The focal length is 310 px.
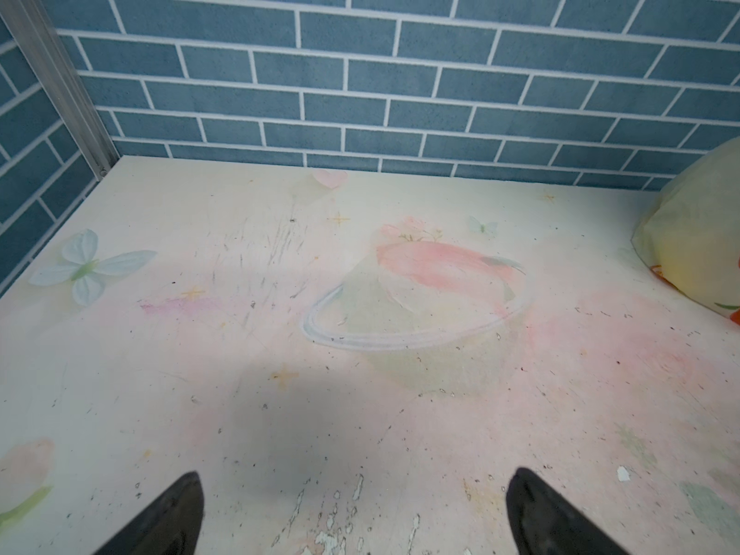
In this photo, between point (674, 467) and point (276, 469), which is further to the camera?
point (674, 467)

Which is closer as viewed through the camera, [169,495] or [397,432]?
[169,495]

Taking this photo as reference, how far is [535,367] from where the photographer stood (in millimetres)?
309

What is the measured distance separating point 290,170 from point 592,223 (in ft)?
1.48

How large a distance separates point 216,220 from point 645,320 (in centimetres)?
52.0

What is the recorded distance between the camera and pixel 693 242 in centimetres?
37.8

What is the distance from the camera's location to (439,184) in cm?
49.3

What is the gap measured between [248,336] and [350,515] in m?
0.17

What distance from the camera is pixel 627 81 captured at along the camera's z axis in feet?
1.57

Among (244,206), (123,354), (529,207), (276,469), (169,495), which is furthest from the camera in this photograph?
(529,207)

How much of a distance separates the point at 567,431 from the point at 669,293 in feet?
0.86

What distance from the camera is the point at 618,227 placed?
47.9cm

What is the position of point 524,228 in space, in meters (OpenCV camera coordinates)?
(0.214, -0.062, 0.450)

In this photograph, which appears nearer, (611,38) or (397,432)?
(397,432)

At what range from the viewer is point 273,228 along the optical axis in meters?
0.39

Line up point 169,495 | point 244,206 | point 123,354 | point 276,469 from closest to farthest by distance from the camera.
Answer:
point 169,495
point 276,469
point 123,354
point 244,206

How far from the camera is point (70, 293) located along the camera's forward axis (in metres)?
0.30

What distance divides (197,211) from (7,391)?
239 millimetres

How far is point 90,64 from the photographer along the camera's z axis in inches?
15.76

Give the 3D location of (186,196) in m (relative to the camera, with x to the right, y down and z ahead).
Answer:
(-0.243, -0.098, 0.407)

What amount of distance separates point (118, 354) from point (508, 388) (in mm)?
356

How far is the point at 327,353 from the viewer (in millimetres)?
289

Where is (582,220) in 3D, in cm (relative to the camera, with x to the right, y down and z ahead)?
(31.1, -7.6, 47.9)
